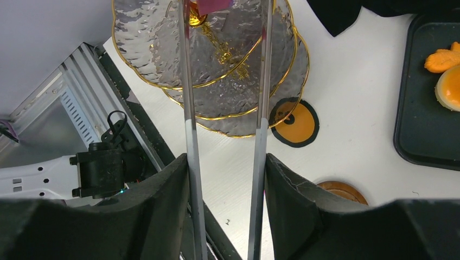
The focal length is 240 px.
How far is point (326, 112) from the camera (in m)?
0.403
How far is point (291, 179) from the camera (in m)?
0.099
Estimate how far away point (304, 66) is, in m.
0.409
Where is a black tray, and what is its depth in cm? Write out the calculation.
Position in the image: (427, 128)
Opposite edges: (426, 15), (426, 165)
Span in the image = 165 − 15 = 150 px
Real span ≈ 23.1 cm
Distance = focal length × real span / span in the image = 240 × 23.1 / 150 = 37.0 cm
